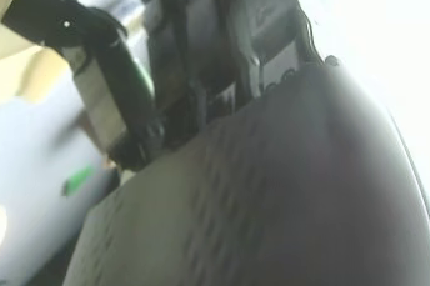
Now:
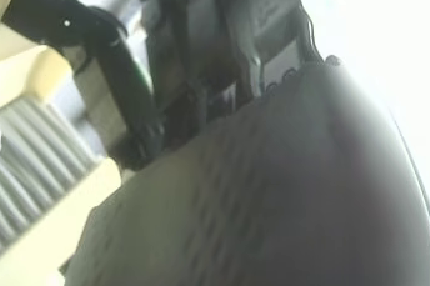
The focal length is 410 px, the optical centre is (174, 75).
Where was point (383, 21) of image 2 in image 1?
[364, 23]
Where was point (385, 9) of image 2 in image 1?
[366, 11]
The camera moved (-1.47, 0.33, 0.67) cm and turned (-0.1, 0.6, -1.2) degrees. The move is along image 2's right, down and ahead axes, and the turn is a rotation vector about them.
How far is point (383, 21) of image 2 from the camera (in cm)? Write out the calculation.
In image 1: (364, 23)
Lens distortion: small
With the camera's turn undone = (364, 23) rotated by (0.1, -0.6, 1.2) degrees = (360, 26)
Parallax in x = 360 - 383 = -23 px
Pixels from centre = 360 - 174 = 186 px
Depth = (focal length × move right - pixels from centre × move ahead) / parallax = (410 × (-1.47) - 186 × 0.67) / (-23) = (-602.7 - 124.62) / (-23) = -727.32 / (-23) = 31.6 cm
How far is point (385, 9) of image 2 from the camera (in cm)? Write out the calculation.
In image 1: (366, 11)
Lens distortion: small
With the camera's turn undone = (366, 11) rotated by (0.1, -0.6, 1.2) degrees = (362, 15)
Parallax in x = 362 - 385 = -23 px
Pixels from centre = 362 - 174 = 188 px
Depth = (focal length × move right - pixels from centre × move ahead) / parallax = (410 × (-1.47) - 188 × 0.67) / (-23) = (-602.7 - 125.96) / (-23) = -728.66 / (-23) = 31.7 cm
